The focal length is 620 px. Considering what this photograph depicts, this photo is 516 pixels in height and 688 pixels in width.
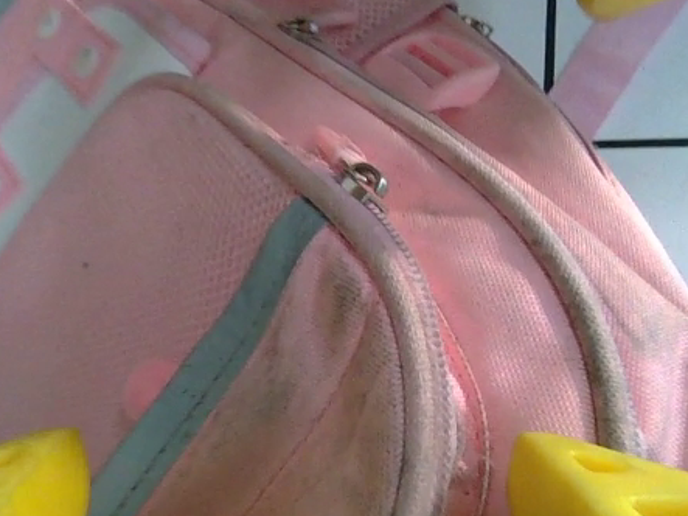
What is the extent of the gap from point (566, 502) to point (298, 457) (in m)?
0.05

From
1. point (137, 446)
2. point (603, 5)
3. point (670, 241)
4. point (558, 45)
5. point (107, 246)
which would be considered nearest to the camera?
point (603, 5)

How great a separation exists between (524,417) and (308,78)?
0.362ft

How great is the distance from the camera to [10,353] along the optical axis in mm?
168

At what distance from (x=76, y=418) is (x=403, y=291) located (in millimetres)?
95

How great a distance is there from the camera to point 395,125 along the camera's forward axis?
0.16m

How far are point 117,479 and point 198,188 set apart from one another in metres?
0.07

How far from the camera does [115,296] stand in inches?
5.96

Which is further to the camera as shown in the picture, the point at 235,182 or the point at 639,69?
the point at 639,69

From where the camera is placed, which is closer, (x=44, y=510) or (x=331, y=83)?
(x=44, y=510)

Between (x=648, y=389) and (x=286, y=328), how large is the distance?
7.2cm

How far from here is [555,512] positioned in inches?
3.34

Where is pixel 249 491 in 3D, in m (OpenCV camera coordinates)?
(-0.018, 0.044, 0.114)

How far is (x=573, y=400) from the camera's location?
115 mm

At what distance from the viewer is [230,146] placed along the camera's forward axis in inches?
5.43

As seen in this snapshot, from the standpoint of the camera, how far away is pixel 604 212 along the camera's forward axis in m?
0.16

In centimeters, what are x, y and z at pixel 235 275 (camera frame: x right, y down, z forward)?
(-2.3, 0.4, 12.8)

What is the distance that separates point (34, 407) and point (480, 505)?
116mm

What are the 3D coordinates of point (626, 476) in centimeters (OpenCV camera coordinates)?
(3.5, 2.7, 8.1)

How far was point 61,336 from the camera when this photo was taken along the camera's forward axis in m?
0.16

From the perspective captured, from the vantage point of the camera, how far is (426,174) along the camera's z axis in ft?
0.49

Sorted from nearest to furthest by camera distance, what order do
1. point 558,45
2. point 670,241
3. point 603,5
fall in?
point 603,5 < point 670,241 < point 558,45

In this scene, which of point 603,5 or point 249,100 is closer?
point 603,5
